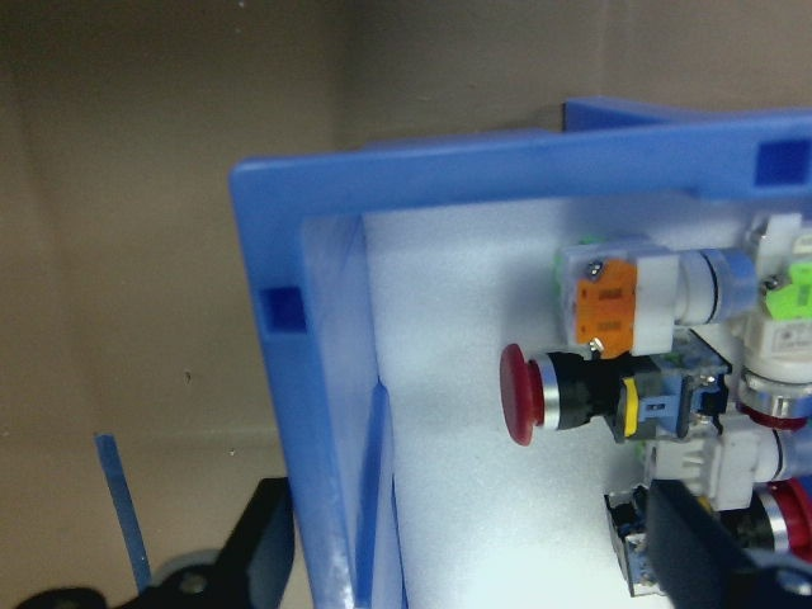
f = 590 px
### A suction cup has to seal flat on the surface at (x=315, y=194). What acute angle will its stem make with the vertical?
1 degree.

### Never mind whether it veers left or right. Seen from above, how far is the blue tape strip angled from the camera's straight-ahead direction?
7 degrees.

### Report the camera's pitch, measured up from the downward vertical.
20 degrees.

